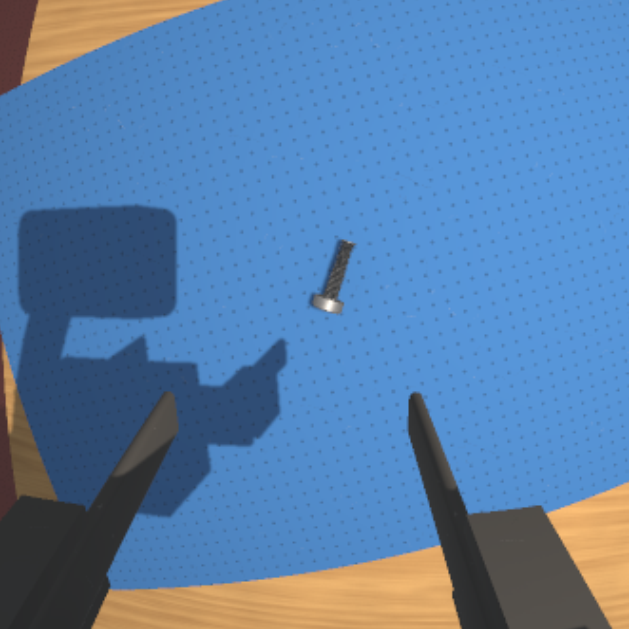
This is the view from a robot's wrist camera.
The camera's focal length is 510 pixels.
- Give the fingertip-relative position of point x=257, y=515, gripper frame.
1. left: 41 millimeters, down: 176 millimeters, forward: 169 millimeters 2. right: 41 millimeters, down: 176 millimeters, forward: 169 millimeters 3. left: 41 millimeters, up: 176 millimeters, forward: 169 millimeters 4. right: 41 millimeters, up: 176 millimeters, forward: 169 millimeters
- 1
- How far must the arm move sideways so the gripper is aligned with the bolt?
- right: 15 millimeters
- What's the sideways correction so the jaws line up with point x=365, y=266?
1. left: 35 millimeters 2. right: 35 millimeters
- 2
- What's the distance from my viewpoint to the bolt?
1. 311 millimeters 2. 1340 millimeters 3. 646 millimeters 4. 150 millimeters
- 1
